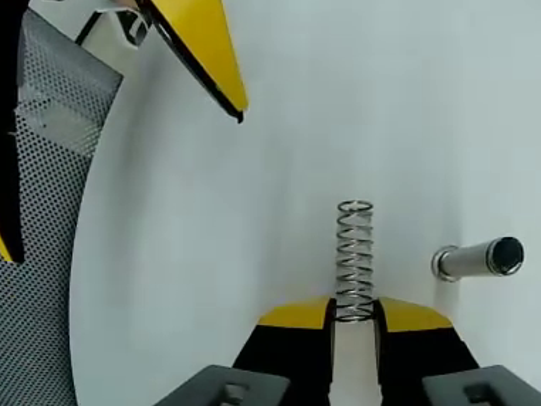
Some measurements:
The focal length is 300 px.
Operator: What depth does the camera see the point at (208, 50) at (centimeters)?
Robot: about 6.9 centimeters
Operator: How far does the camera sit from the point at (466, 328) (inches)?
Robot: about 4.1 inches
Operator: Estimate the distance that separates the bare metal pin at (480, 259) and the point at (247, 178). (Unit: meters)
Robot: about 0.112 meters
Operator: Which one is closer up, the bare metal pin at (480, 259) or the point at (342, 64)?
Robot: the bare metal pin at (480, 259)
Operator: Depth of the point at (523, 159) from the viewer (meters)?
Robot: about 0.115 meters
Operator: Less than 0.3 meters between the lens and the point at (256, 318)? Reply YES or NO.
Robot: YES
